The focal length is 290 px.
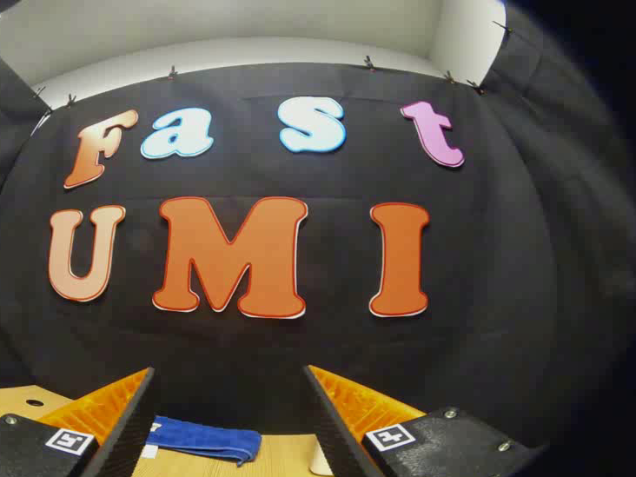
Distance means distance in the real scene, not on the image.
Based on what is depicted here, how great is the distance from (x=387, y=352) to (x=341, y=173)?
0.522 m

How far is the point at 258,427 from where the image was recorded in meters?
0.531

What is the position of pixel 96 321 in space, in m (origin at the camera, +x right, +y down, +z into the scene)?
(-0.556, 0.253, 0.524)

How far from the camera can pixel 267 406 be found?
546 mm

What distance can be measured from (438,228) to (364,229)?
0.221m

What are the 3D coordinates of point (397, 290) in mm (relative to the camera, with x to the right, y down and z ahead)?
(200, 136, 653)

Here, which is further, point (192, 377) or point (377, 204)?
point (377, 204)

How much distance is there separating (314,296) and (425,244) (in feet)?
1.080

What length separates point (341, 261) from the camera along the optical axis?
0.659 metres

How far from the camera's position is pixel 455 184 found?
77.2cm

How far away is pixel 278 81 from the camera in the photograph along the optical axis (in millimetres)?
852

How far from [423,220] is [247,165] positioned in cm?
50.1

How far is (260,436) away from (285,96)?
1.126 meters

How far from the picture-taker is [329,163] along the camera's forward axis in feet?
2.432

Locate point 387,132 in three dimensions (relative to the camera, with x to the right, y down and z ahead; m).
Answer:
(0.239, -0.365, 0.805)

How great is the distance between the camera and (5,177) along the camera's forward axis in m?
0.549

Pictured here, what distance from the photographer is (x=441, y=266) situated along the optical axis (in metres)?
0.690

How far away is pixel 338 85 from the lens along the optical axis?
0.867 metres

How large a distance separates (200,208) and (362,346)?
0.555 m

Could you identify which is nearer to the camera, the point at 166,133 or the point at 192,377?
the point at 192,377
